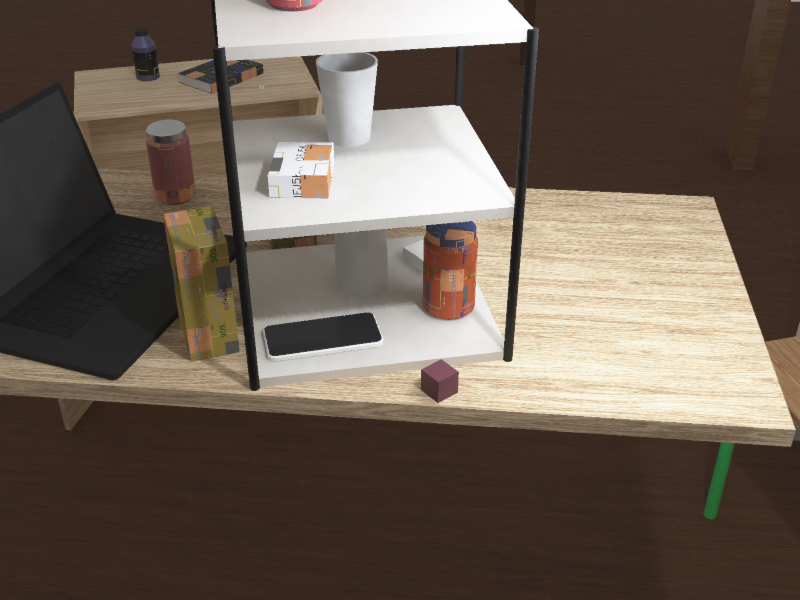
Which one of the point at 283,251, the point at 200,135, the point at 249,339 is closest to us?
the point at 249,339

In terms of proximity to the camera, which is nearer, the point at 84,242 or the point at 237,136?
the point at 237,136

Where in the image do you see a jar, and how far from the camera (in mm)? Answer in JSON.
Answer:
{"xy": [170, 162], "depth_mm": 1532}

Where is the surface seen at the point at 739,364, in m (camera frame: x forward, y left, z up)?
(1.229, -0.428, -0.081)

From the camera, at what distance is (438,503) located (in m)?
2.239

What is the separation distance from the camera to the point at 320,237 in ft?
4.899

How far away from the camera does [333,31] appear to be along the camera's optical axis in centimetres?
99.3

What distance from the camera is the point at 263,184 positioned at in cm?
116.1

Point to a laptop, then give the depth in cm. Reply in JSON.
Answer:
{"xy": [74, 251], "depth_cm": 143.6}

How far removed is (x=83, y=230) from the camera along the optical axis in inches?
57.77

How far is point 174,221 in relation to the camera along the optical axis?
120.3cm

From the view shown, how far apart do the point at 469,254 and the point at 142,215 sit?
23.46 inches

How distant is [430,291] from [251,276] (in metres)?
0.272

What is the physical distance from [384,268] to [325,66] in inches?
11.03

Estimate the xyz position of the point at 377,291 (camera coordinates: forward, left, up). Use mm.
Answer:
(1337, 31, 12)

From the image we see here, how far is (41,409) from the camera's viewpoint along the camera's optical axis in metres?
2.515

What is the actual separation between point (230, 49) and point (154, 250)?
54.8 cm

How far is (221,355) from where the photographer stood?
124.3cm

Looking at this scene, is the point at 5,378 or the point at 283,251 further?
the point at 283,251
